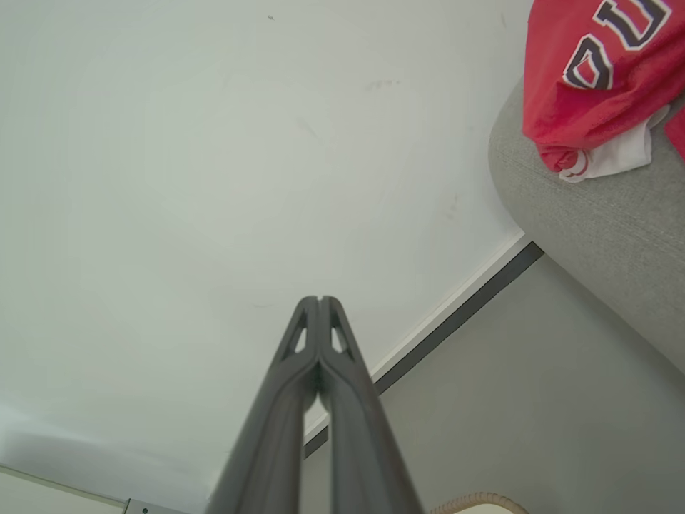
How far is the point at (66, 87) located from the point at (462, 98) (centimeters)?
approximately 56.7 cm

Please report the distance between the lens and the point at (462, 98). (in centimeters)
approximately 53.5 cm

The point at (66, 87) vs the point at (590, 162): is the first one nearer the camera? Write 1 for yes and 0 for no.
0

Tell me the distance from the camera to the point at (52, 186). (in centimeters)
approximately 53.2 cm

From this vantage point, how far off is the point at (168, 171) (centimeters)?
approximately 54.1 cm

